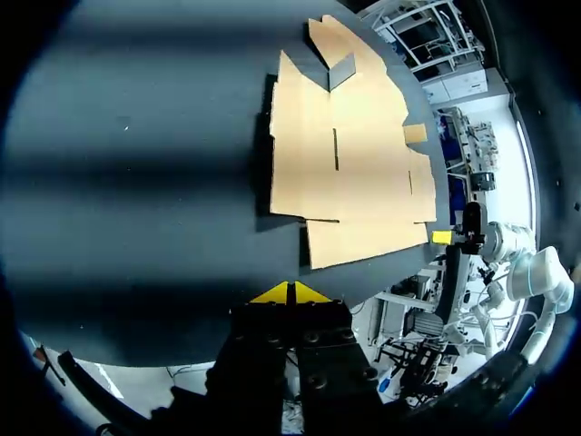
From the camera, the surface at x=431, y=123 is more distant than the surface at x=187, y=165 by 15.4in.
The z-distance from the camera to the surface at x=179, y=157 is 3.9in.
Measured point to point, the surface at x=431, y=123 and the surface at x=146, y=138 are 30.1in apart.
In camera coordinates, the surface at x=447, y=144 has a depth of 116.5in.
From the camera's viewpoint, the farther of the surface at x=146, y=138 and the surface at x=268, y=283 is the surface at x=268, y=283.
